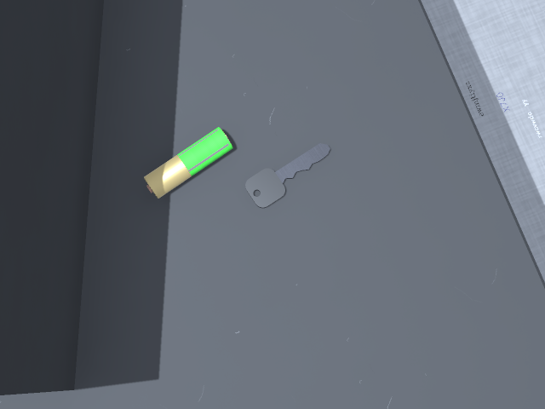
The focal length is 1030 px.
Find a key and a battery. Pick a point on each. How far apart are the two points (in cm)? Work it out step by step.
Key: pixel (276, 180), depth: about 56.8 cm
Battery: pixel (188, 163), depth: about 55.9 cm
Gap in the image plane: about 4.9 cm
Depth gap = 56.8 - 55.9 = 0.9 cm
Distance = sqrt(gap in the image plane^2 + depth gap^2) = sqrt(4.9^2 + 0.9^2) = 5.0 cm
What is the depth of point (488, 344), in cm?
55.6
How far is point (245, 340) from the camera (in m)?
0.557
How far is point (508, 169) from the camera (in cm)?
148.3
